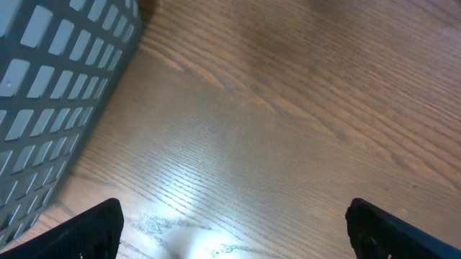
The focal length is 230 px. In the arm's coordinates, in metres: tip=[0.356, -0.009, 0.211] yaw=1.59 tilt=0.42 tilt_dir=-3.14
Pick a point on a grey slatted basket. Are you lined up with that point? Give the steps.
Grey slatted basket: pixel (69, 39)
Going straight down, the gripper lands at: (229, 149)
Offset right in the image: about -0.123 m
Offset up in the image: about 0.099 m
Image right, in the arm's axes = (cos(yaw), sin(yaw)) = (cos(1.59), sin(1.59)) = (-0.019, 1.000)
Image up, in the arm's axes = (-sin(yaw), cos(yaw)) = (-1.000, -0.019)
Move = offset right * image right + offset up * image up = -0.123 * (-0.019, 1.000) + 0.099 * (-1.000, -0.019) = (-0.097, -0.125) m
Goal = tip + move = (0.356, -0.009) + (-0.097, -0.125) = (0.259, -0.134) m
Length of the move = sqrt((-0.097)^2 + (-0.125)^2) = 0.158 m
Lined up (within 0.02 m)? 0.158 >= 0.02, so no
